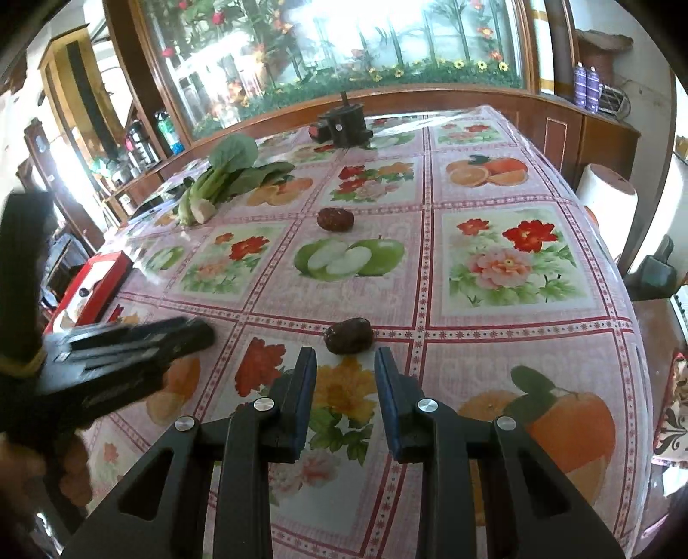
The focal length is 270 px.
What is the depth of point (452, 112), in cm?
36.7
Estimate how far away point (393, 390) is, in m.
0.087
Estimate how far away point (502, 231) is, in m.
0.162
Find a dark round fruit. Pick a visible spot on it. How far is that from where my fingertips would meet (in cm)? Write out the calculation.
Where the fingertips would meet: pixel (344, 359), depth ≈ 12.9 cm
Dark round fruit: pixel (338, 220), depth ≈ 21.1 cm
Ahead = object depth - fingertip depth = 21.1 - 12.9 = 8.2 cm
Right of the fingertips ≈ -0.4 cm
Down from the fingertips ≈ -9.1 cm
Total distance = √(ahead² + right² + down²) = √(8.2² + (-0.4)² + (-9.1)²) = 12.3 cm
